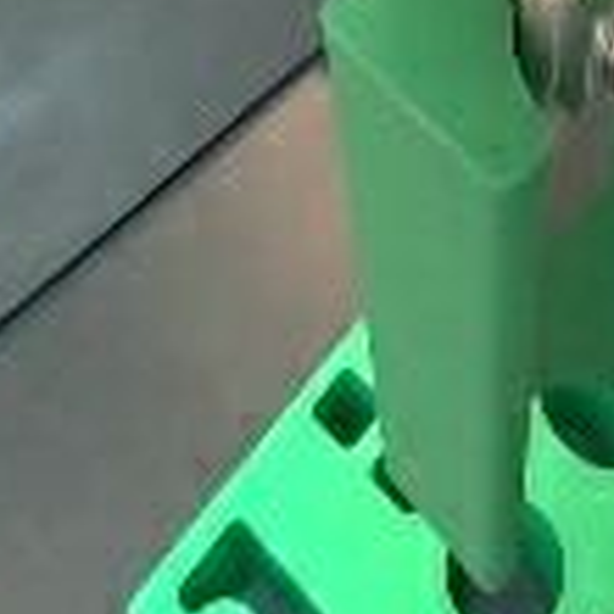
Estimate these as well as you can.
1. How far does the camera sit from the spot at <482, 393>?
around 13.5 cm
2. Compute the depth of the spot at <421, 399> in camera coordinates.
around 15.4 cm
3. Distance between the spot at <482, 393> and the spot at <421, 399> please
around 2.1 cm
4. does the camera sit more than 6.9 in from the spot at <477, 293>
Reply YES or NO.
NO
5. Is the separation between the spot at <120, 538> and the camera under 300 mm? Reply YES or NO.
NO
